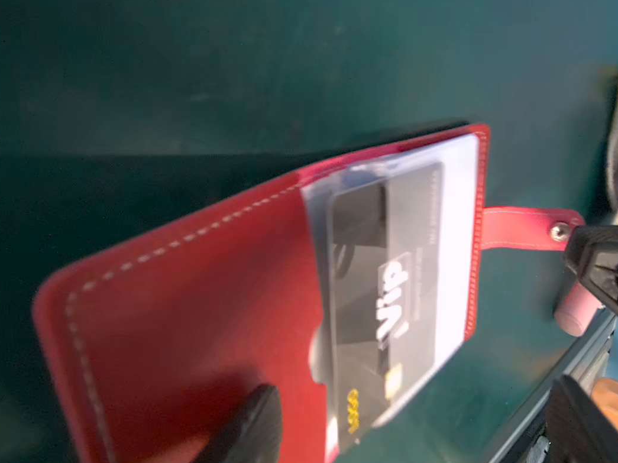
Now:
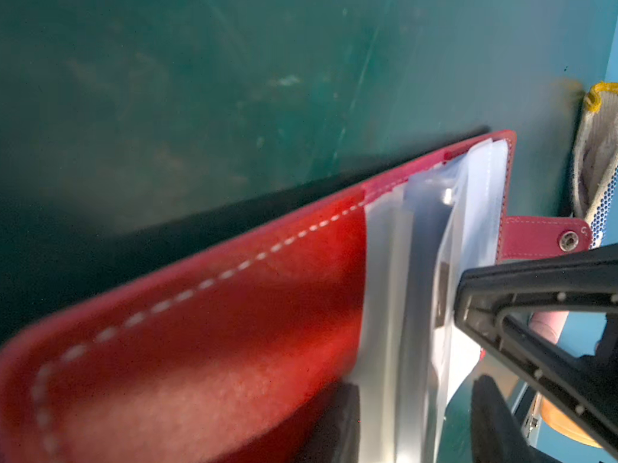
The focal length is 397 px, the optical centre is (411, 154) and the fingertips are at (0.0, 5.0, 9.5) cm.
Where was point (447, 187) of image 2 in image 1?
[393, 180]
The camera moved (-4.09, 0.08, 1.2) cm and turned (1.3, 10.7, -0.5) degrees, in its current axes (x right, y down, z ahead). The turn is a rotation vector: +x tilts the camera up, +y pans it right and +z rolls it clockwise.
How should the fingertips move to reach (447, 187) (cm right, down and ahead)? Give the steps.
Match in image 1: (393, 180)
Lens distortion: small
Without the rotation = (393, 180) rotated by (-1.3, -10.7, 0.5) degrees = (317, 189)
Disparity in x = 317 - 447 = -130 px
Pixels from centre = 317 - 411 = -94 px
Depth = (focal length × move right - pixels from centre × move ahead) / disparity = (397 × (-4.09) - (-94) × 1.2) / (-130) = (-1623.73 - (-112.8)) / (-130) = -1510.93 / (-130) = 11.6 cm
Right of the camera = (x - centre x) × depth / focal length = (447 - 411) × 11.6 / 397 = 1.1 cm
Down from the camera = (y - centre y) × depth / focal length = (187 - 154) × 11.6 / 397 = 1.0 cm
Offset = (right, down, depth) - fingertips = (1.1, 1.0, 11.6) - (0.0, 5.0, 9.5) = (1.1, -4.0, 2.1) cm
Would the fingertips close on that exact spot? no
